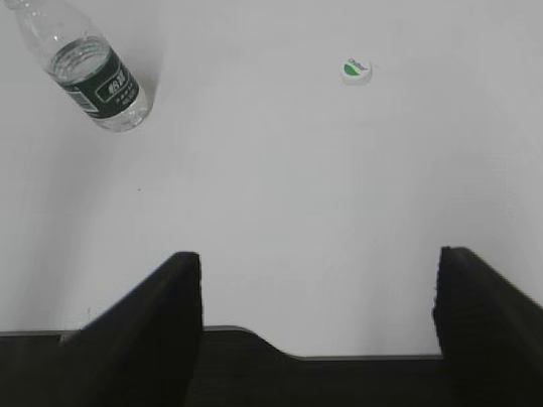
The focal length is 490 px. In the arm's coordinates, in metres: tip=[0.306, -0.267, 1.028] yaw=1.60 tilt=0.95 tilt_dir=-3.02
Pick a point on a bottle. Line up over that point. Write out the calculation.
Bottle: pixel (61, 37)
Going straight down, the gripper lands at: (364, 404)
Gap right in the image ~ -0.231 m
Gap up in the image ~ 0.278 m
Image right, in the arm's axes = (cos(yaw), sin(yaw)) = (cos(1.60), sin(1.60)) = (-0.029, 1.000)
Image up, in the arm's axes = (-sin(yaw), cos(yaw)) = (-1.000, -0.029)
Move = gap right * image right + gap up * image up = -0.231 * (-0.029, 1.000) + 0.278 * (-1.000, -0.029) = (-0.271, -0.239) m
Target = tip + move = (0.306, -0.267) + (-0.271, -0.239) = (0.035, -0.506) m
Length of the move = sqrt((-0.271)**2 + (-0.239)**2) = 0.361 m
Lined up to begin with (within 0.02 m)? 0.361 >= 0.02, so no
